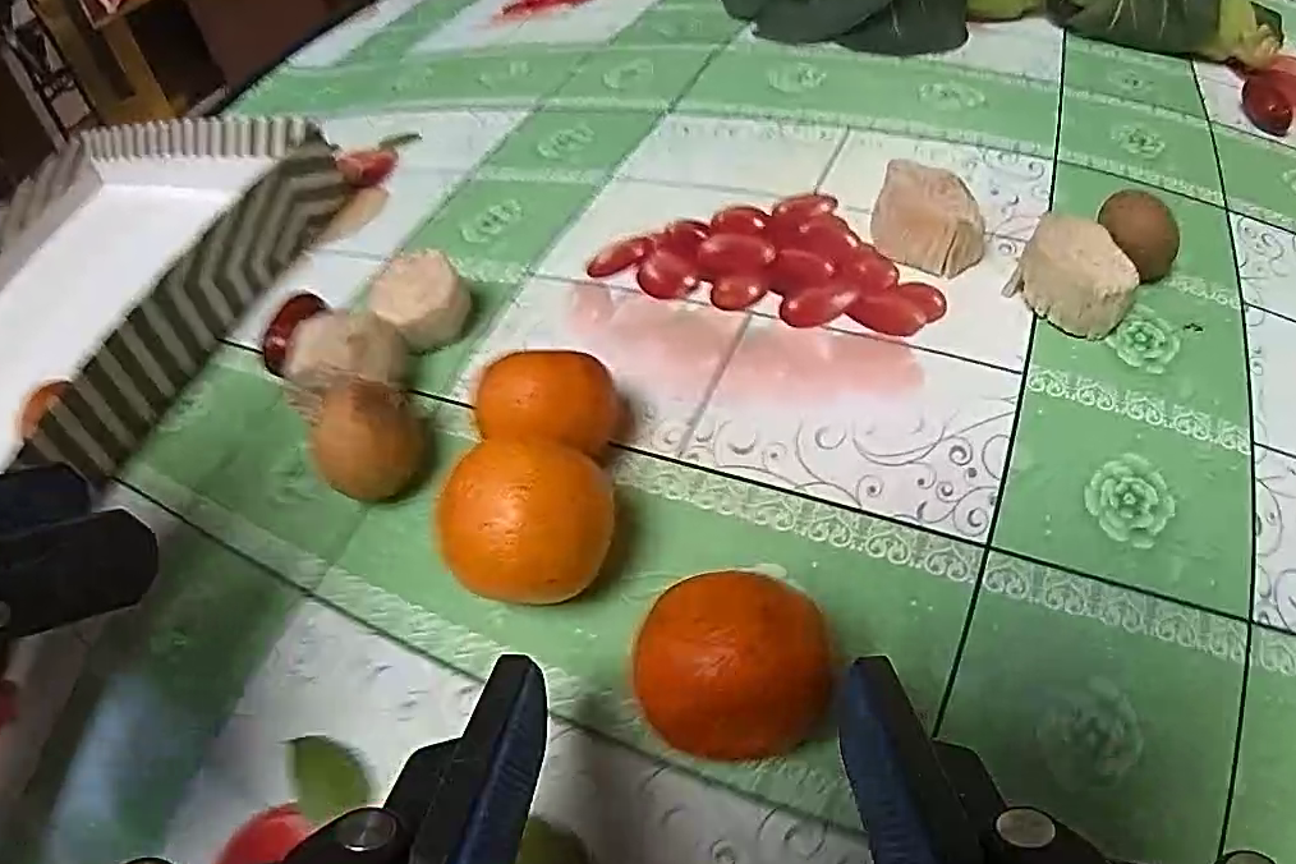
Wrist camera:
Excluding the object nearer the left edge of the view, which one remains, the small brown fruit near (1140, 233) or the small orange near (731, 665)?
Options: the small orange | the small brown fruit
the small brown fruit
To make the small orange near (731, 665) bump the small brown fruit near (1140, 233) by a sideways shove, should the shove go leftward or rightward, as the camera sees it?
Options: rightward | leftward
rightward
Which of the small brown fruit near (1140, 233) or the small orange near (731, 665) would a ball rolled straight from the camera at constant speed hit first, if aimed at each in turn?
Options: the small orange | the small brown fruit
the small orange
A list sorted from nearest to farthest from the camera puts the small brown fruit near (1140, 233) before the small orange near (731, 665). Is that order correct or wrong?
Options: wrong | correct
wrong
